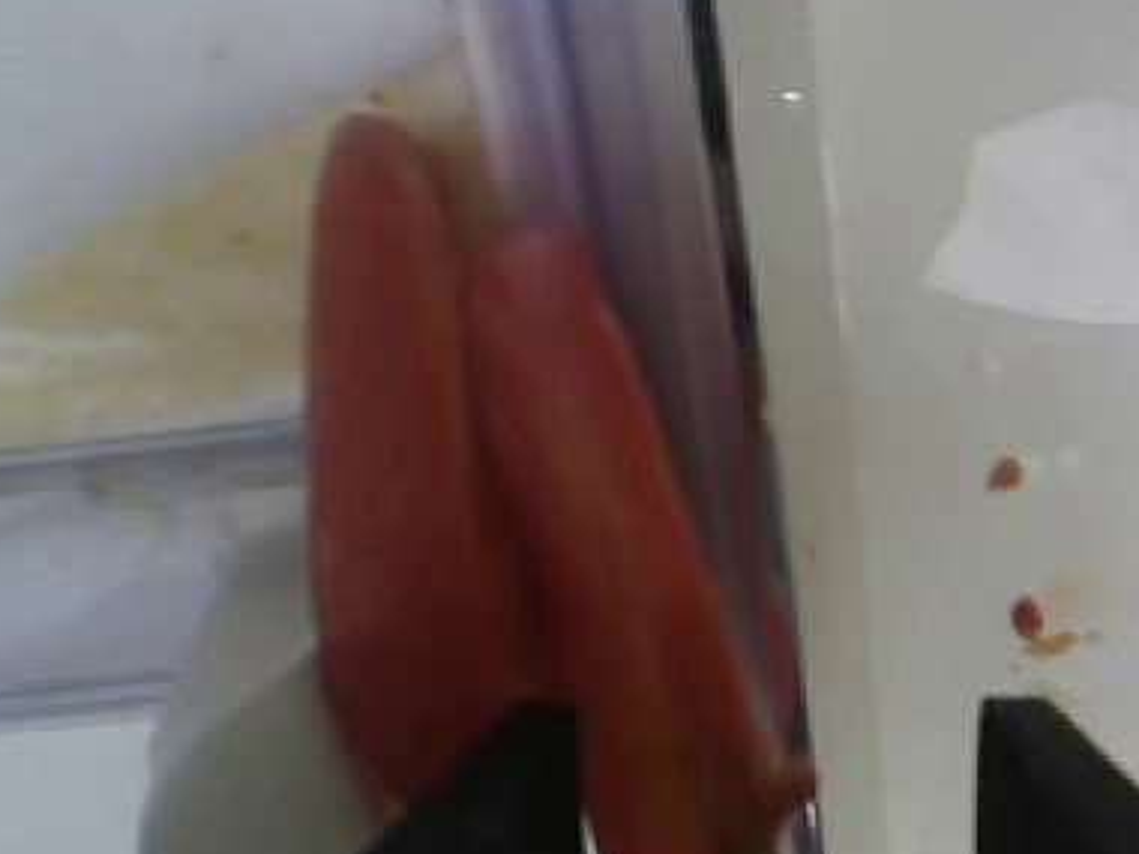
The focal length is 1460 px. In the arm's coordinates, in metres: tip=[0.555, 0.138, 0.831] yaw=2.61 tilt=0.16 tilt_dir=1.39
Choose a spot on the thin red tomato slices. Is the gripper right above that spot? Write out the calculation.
Thin red tomato slices: pixel (654, 690)
Spot straight below the gripper: (783, 808)
Offset right in the picture: about -0.010 m
Offset up in the picture: about 0.015 m
Picture right, in the arm's axes = (cos(yaw), sin(yaw)) = (cos(2.61), sin(2.61)) = (-0.862, 0.507)
Picture up, in the arm's axes = (-sin(yaw), cos(yaw)) = (-0.507, -0.862)
Move = offset right * picture right + offset up * picture up = -0.010 * (-0.862, 0.507) + 0.015 * (-0.507, -0.862) = (0.001, -0.018) m
Target = tip + move = (0.555, 0.138) + (0.001, -0.018) = (0.556, 0.120) m
Distance to move = sqrt(0.001^2 + (-0.018)^2) = 0.018 m
Lined up (within 0.02 m)? 0.018 < 0.02, so yes
